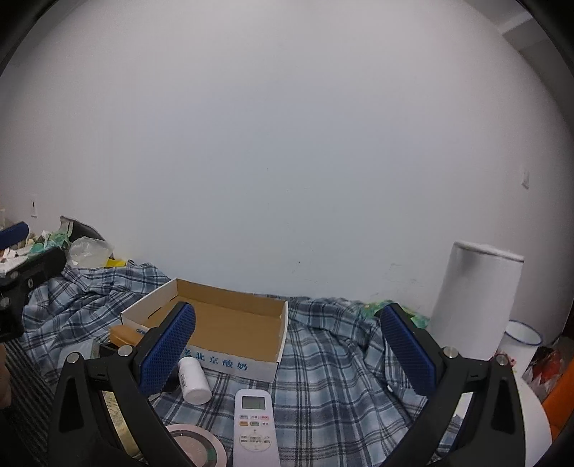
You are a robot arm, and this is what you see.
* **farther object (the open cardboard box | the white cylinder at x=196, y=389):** the open cardboard box
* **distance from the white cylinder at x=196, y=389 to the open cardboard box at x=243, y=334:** 17 centimetres
